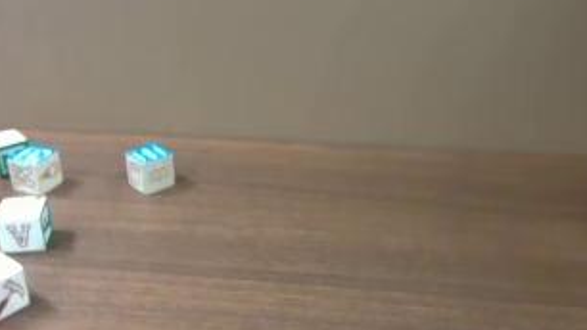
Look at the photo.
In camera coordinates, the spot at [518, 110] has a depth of 61.8 centimetres.
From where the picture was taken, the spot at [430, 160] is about 61.3 centimetres away.
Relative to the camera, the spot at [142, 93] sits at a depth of 63.8 centimetres.
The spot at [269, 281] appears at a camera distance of 43.1 centimetres.
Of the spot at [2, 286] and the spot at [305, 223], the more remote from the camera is the spot at [305, 223].
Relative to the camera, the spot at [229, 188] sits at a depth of 55.0 centimetres.
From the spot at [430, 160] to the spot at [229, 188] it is 20.4 centimetres.
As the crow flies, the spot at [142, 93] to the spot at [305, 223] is 24.4 centimetres.
